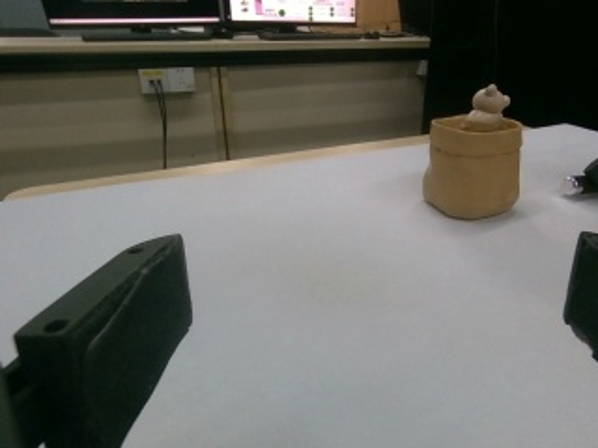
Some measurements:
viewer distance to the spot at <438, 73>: 141.4 centimeters.
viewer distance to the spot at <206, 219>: 35.7 centimeters.
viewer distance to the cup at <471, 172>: 32.0 centimeters.
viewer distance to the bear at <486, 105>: 34.2 centimeters.
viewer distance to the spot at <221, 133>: 153.9 centimeters.
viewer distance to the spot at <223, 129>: 153.3 centimeters.
